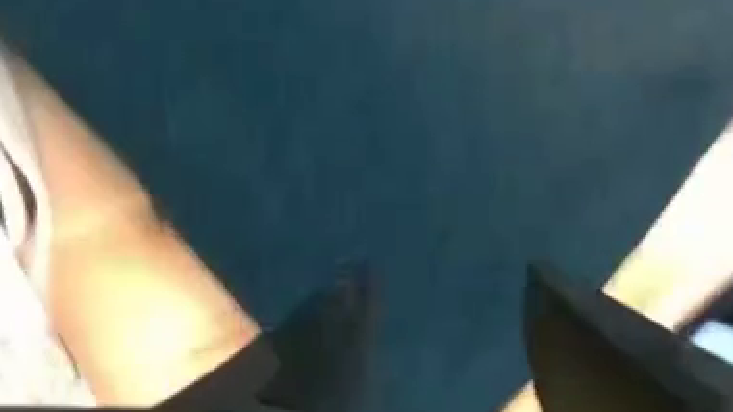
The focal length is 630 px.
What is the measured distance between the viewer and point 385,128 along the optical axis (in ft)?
0.804

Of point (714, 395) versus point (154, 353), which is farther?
point (154, 353)

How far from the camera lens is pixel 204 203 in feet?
0.672

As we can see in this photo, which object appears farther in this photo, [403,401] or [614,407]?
[403,401]

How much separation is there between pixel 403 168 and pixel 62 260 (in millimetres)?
129

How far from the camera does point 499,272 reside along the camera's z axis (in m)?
0.275

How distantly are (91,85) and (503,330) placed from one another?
19.5cm

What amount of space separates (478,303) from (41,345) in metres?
0.168

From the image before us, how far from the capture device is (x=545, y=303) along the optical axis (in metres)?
0.085

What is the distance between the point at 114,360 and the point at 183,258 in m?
0.036

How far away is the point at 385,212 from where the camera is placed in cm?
25.0

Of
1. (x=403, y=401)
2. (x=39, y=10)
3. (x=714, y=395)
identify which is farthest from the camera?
(x=403, y=401)

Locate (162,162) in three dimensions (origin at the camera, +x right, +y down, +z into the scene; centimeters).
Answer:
(-6.3, -1.3, 19.1)

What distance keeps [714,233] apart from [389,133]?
9.93 inches

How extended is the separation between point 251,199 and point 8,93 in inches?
3.17

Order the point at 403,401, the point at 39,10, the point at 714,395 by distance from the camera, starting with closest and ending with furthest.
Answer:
the point at 714,395 → the point at 39,10 → the point at 403,401

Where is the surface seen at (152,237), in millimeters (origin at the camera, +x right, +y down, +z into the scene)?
(-66, 10, 192)

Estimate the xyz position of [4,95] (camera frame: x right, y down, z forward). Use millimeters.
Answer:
(-96, -30, 164)

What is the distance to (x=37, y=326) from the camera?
176mm

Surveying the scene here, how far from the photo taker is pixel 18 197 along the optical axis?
6.67 inches

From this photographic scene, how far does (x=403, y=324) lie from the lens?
0.826 feet

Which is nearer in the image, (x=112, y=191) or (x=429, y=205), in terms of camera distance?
(x=112, y=191)

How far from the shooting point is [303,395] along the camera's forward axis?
6.7cm
